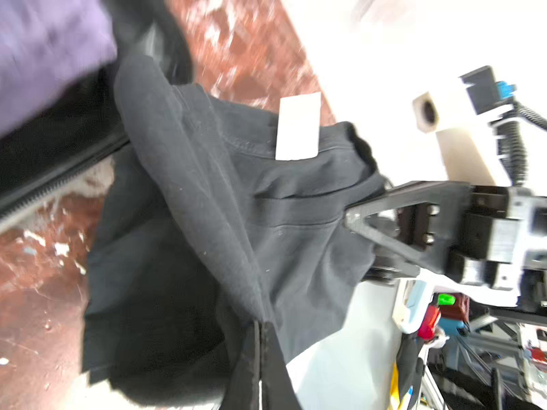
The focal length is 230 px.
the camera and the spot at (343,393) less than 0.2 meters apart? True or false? false
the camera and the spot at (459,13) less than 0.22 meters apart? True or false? false
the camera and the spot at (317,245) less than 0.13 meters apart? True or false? false
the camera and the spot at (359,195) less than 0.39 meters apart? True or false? true
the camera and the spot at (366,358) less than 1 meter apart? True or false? true
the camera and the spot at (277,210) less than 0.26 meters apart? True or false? true
